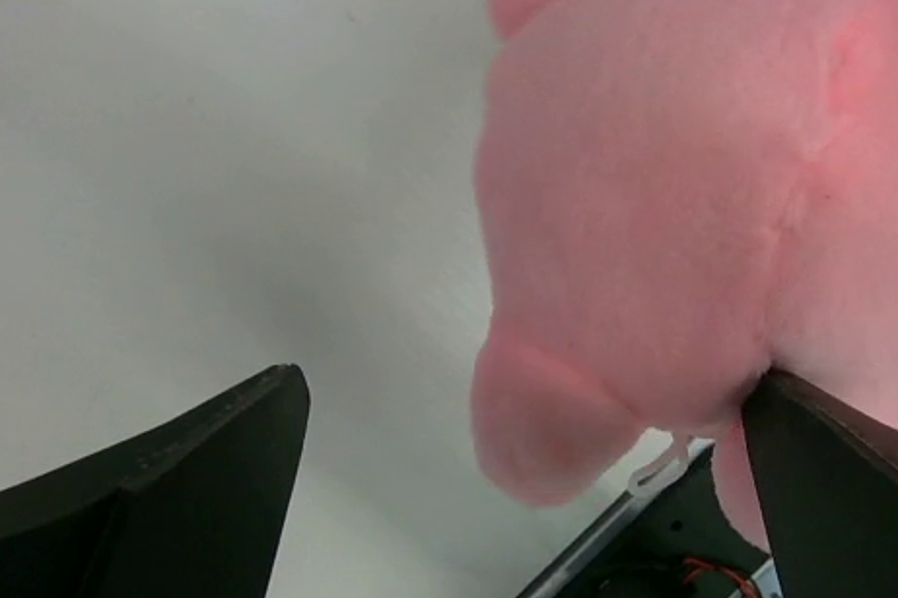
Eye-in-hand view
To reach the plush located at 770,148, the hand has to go right.
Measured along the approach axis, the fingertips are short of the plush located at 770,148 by 19 mm.
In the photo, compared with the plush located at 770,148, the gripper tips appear lower.
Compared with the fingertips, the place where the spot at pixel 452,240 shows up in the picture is higher.
